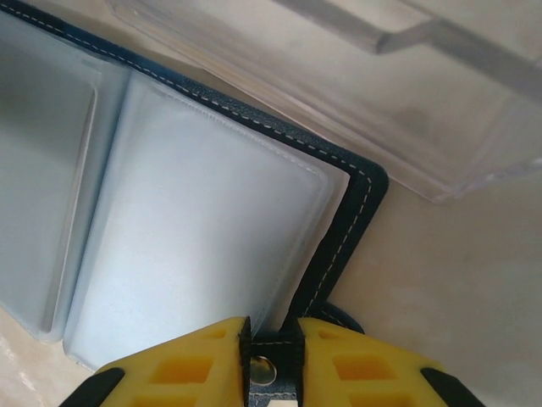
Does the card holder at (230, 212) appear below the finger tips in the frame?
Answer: no
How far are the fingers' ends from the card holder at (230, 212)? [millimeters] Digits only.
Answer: 37
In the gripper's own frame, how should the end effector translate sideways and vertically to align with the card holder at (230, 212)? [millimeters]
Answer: 11 left and 34 up
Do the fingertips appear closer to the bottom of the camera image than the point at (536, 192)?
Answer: yes
